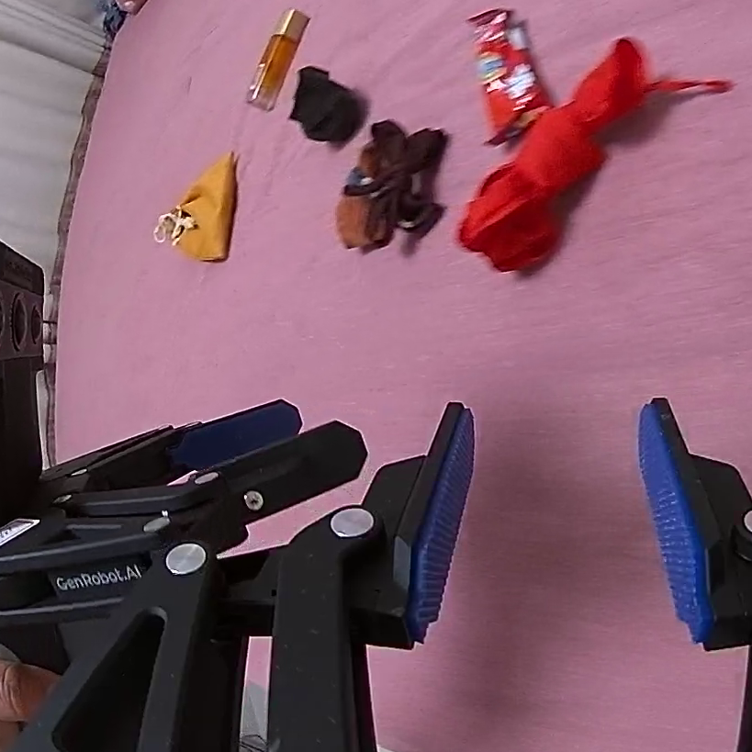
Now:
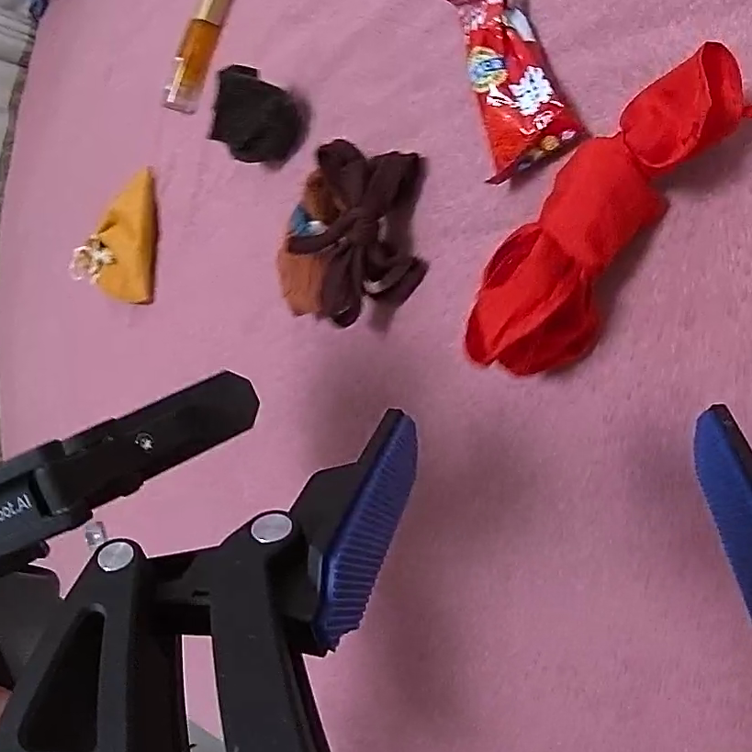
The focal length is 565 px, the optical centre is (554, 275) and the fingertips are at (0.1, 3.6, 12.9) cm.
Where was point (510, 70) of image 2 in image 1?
[506, 68]
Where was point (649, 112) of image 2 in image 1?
[588, 89]
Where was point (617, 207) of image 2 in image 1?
[564, 151]
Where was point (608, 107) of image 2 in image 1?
[572, 92]
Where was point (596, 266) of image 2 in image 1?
[548, 188]
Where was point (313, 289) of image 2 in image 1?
[360, 223]
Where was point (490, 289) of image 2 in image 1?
[475, 201]
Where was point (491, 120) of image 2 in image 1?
[490, 102]
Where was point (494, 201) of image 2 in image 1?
[494, 160]
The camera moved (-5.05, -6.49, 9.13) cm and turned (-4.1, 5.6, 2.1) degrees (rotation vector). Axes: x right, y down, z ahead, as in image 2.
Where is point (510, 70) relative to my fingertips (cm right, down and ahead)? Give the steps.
Match in image 1: (506, 68)
Lens distortion: small
With the camera's turn undone = (506, 68) rotated by (4.1, -5.6, -2.1) degrees = (439, 21)
Disparity in x = 439 − 510 = -71 px
Pixels from centre = 439 − 554 = -115 px
Depth = (focal length × move right − pixels from centre × move ahead) ÷ disparity = (565 × (-5.05) − (-115) × 9.13) ÷ (-71) = (-2853.25 − (-1049.95)) ÷ (-71) = -1803.3 ÷ (-71) = 25.4 cm
Right of the camera ≈ -2.1 cm
Down from the camera ≈ -9.7 cm
From the fingertips = (right, down, depth) − fingertips = (-2.1, -9.7, 25.4) − (0.1, 3.6, 12.9) = (-2.2, -13.3, 12.5) cm
Between the fingers? no
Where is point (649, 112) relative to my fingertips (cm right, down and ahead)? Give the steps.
Match in image 1: (588, 89)
Lens distortion: small
With the camera's turn undone = (588, 89) rotated by (4.1, -5.6, -2.1) degrees = (525, 43)
Disparity in x = 525 − 649 = -124 px
Pixels from centre = 525 − 554 = -29 px
Depth = (focal length × move right − pixels from centre × move ahead) ÷ disparity = (565 × (-5.05) − (-29) × 9.13) ÷ (-124) = (-2853.25 − (-264.77)) ÷ (-124) = -2588.48 ÷ (-124) = 20.9 cm
Right of the camera ≈ 3.7 cm
Down from the camera ≈ -6.2 cm
From the fingertips = (right, down, depth) − fingertips = (3.7, -6.2, 20.9) − (0.1, 3.6, 12.9) = (3.6, -9.8, 8.0) cm
Between the fingers? no
